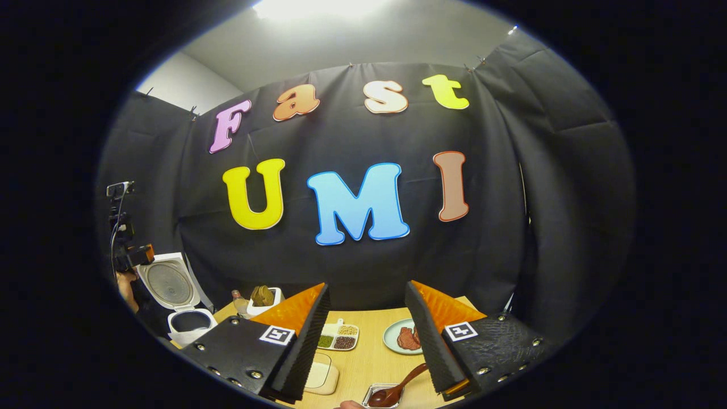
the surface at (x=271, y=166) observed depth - 65.2 cm
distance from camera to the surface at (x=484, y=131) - 64.9 cm
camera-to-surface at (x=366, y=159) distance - 66.3 cm
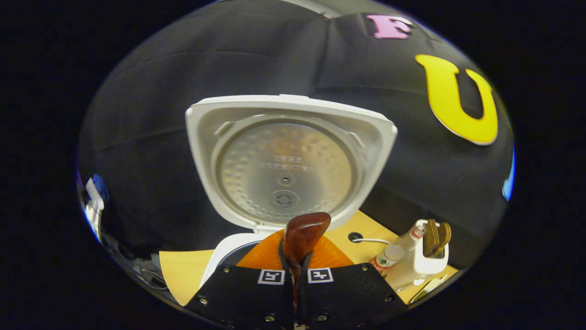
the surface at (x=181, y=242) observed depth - 54.3 cm
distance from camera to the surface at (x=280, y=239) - 11.4 cm
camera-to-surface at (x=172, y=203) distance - 68.4 cm
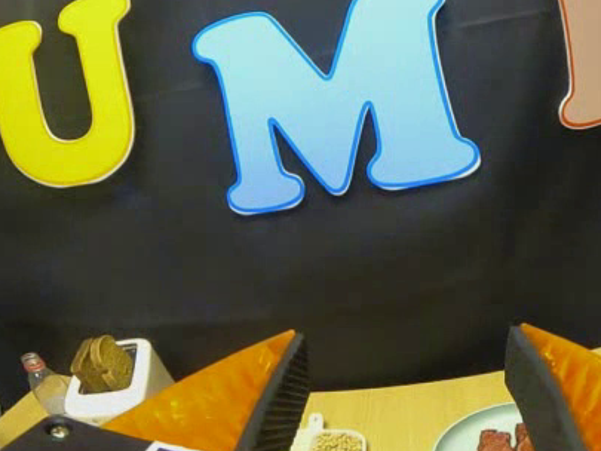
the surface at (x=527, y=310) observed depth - 64.2 cm
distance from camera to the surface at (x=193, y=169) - 65.7 cm
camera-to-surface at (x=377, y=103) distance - 58.8 cm
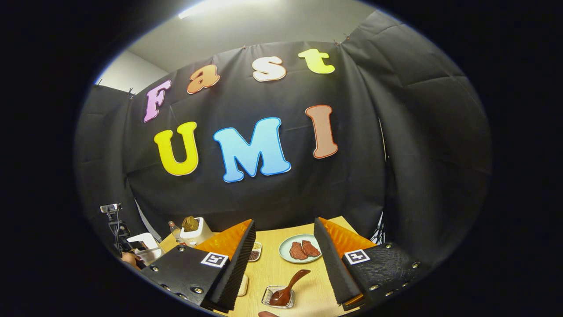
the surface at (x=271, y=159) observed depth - 67.9 cm
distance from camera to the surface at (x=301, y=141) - 68.8 cm
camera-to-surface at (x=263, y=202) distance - 68.9 cm
